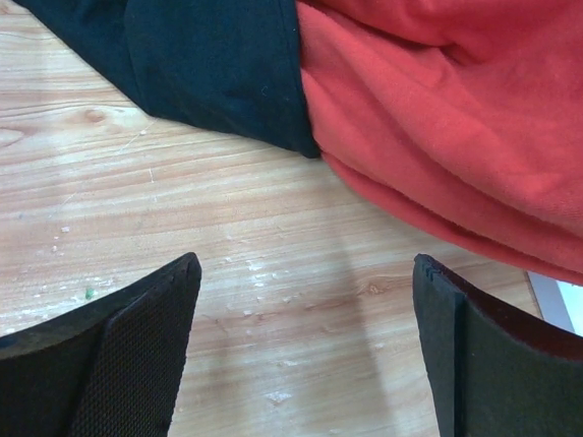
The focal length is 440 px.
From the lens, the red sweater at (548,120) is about 0.168 metres away.
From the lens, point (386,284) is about 0.206 metres away.
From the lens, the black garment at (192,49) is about 0.186 metres away.
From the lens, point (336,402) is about 0.182 metres away.
